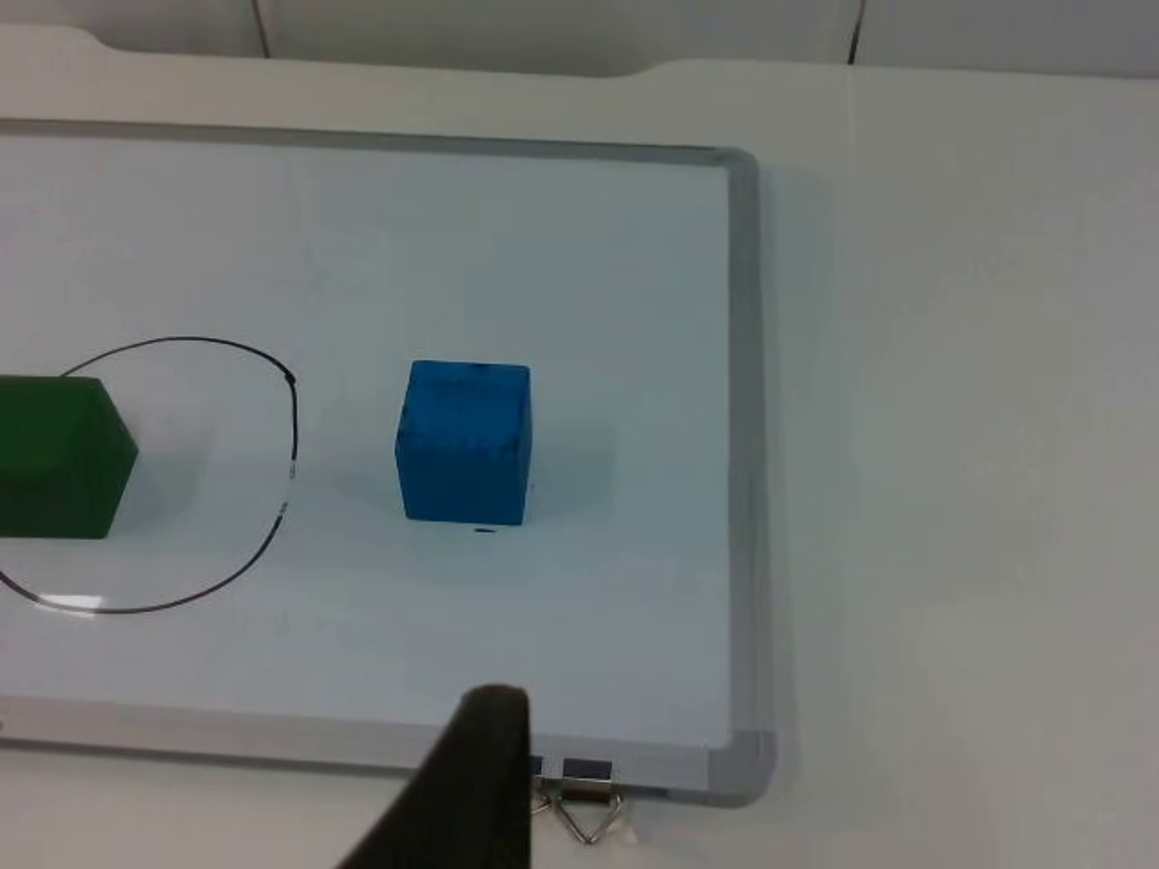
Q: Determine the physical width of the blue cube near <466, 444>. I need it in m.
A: It measures about 0.054 m.
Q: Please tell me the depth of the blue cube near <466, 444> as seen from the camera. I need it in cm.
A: Looks like 43.1 cm.
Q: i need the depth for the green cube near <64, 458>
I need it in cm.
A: 43.3 cm from the camera.
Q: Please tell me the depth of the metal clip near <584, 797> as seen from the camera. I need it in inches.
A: Approximately 15.5 in.
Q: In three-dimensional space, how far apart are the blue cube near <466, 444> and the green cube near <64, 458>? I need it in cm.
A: I'd say 15.6 cm.
